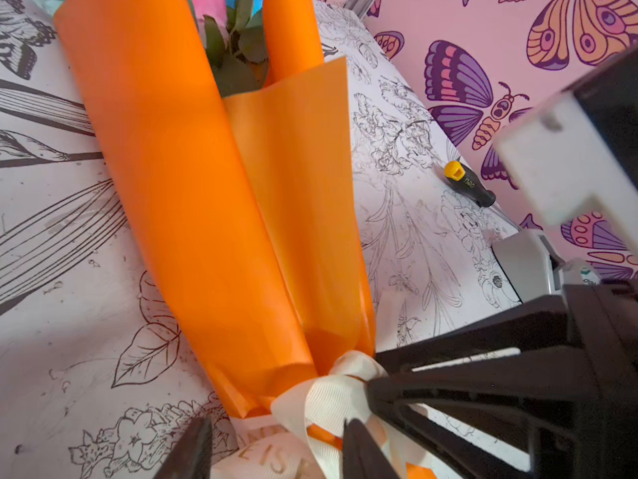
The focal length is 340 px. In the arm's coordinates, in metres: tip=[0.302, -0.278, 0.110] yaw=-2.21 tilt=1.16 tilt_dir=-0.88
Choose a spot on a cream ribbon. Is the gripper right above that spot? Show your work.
Cream ribbon: pixel (329, 394)
Going straight down, the gripper lands at: (173, 471)
Offset right in the image ≈ 0.042 m
Offset up in the image ≈ 0.022 m
Image right, in the arm's axes = (cos(yaw), sin(yaw)) = (cos(-2.21), sin(-2.21)) = (-0.597, -0.803)
Image up, in the arm's axes = (-sin(yaw), cos(yaw)) = (0.803, -0.597)
Move = offset right × image right + offset up × image up = 0.042 × (-0.597, -0.803) + 0.022 × (0.803, -0.597) = (-0.007, -0.047) m
Goal = tip + move = (0.302, -0.278) + (-0.007, -0.047) = (0.295, -0.325) m
Distance to move = √((-0.007)² + (-0.047)²) = 0.048 m
Lined up (within 0.02 m)? 0.048 ≥ 0.02, so no
